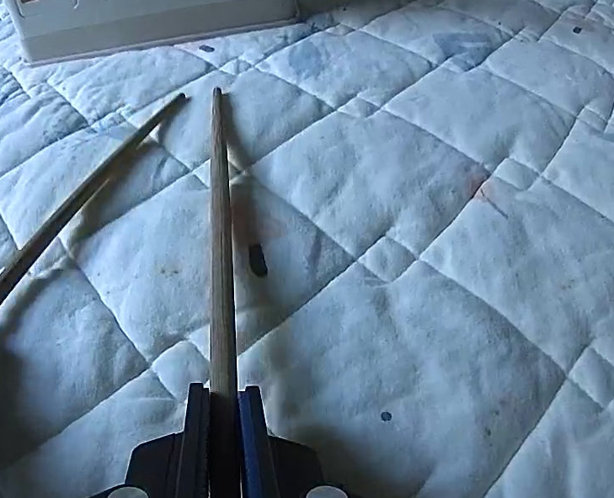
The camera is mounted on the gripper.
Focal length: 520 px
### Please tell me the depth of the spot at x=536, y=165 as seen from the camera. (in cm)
That's 20.4 cm.

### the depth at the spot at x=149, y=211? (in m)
Depth: 0.191 m.

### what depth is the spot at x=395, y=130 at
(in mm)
That's 222 mm.

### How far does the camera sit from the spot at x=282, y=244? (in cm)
17.7 cm or so.

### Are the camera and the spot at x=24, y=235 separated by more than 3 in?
Yes

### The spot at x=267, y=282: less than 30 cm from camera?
Yes

